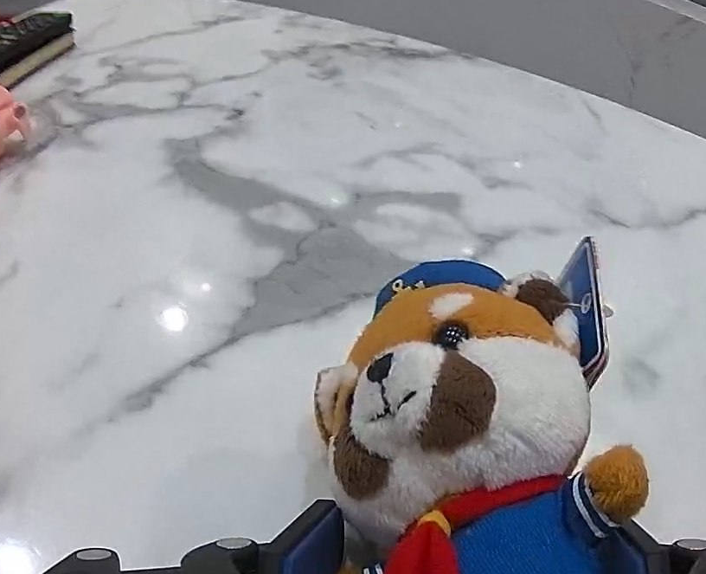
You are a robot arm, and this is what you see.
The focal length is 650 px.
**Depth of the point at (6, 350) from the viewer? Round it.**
Approximately 20 cm

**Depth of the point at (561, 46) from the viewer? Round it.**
Approximately 145 cm

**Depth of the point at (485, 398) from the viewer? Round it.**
Approximately 12 cm

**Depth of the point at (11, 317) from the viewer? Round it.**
Approximately 22 cm

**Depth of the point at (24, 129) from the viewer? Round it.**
Approximately 29 cm

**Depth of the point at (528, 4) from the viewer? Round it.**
Approximately 143 cm

